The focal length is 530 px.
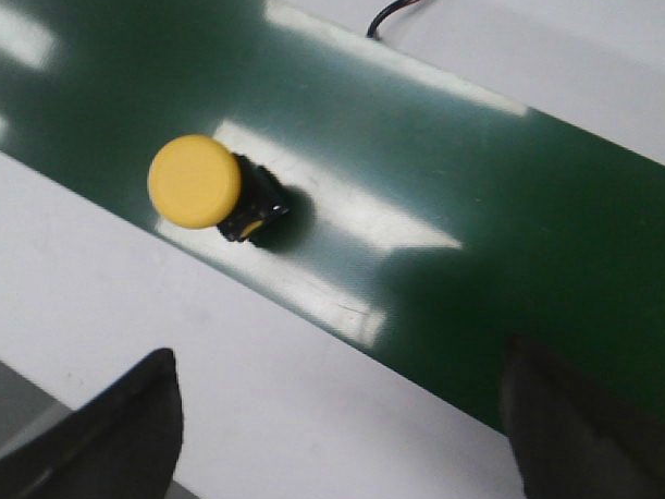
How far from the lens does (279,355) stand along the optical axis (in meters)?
0.350

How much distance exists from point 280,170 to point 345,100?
1.94 inches

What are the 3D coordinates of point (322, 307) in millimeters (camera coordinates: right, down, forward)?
(-5, 30, 274)

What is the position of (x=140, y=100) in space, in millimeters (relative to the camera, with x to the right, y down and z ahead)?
(-105, -82, 296)

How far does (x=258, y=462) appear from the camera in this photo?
0.349 meters

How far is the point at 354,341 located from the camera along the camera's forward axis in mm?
271

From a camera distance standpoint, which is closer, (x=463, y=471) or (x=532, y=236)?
(x=532, y=236)

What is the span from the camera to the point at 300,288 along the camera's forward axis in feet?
0.907

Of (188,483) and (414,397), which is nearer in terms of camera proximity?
(414,397)

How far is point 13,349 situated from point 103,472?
0.358m

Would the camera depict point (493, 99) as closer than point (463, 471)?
Yes

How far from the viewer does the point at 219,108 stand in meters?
0.287

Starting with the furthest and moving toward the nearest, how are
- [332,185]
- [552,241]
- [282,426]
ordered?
1. [282,426]
2. [332,185]
3. [552,241]

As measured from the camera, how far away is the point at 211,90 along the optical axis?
28.8 centimetres

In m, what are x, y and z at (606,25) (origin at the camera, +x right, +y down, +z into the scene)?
(0.162, -0.132, 0.316)

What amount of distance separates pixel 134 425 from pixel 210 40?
247 mm

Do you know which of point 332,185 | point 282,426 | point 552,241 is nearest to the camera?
point 552,241

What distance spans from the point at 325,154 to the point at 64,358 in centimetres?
24.1

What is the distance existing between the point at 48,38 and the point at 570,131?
0.947 feet

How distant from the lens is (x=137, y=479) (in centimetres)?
9.2

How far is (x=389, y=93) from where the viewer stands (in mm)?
271

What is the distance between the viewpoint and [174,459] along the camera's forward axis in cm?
10.9

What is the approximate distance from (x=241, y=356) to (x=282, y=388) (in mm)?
34
